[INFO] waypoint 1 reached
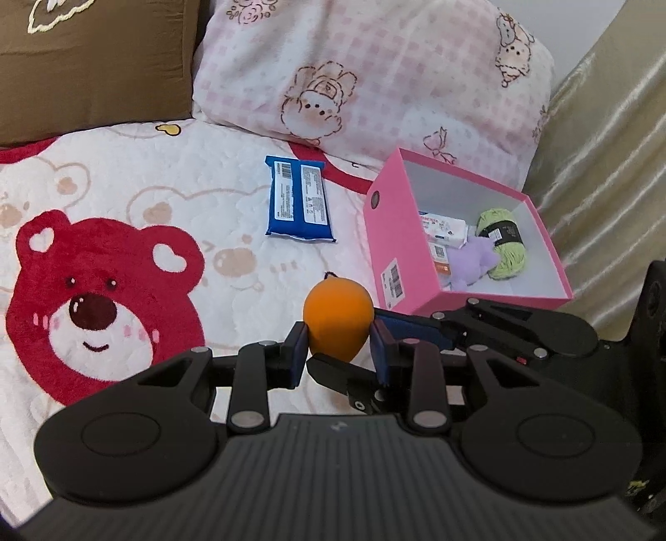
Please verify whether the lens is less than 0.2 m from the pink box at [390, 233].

no

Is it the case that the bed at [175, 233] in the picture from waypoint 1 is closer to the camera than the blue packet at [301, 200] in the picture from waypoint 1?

yes

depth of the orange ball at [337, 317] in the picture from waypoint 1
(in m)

0.148 m

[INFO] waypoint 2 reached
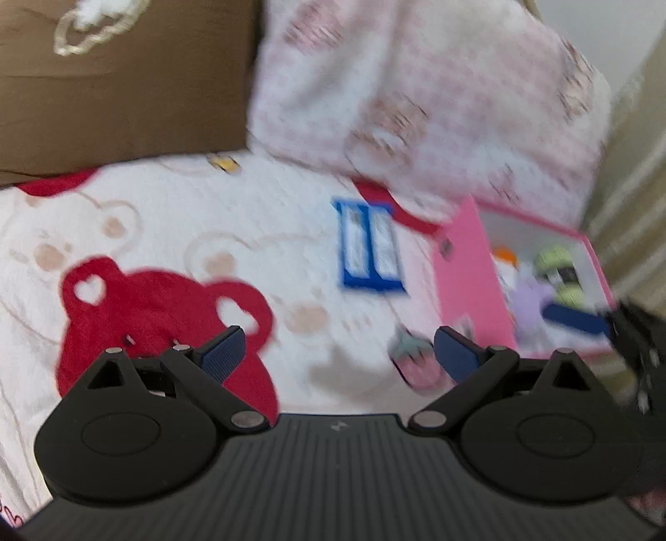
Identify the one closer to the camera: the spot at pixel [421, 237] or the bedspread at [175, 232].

the bedspread at [175, 232]

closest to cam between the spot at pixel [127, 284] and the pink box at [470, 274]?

the spot at pixel [127, 284]

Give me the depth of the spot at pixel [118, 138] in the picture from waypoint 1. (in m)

0.320 m

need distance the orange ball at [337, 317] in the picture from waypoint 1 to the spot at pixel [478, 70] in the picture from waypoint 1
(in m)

0.471 m

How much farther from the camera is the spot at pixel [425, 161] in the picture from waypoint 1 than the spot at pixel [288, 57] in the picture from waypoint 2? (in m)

0.060 m

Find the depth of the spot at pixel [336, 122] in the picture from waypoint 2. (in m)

0.374 m

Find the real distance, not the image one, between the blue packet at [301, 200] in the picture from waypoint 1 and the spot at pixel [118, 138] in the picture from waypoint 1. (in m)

0.270 m

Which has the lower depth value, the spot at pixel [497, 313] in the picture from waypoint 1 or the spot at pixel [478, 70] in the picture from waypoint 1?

the spot at pixel [497, 313] in the picture from waypoint 1

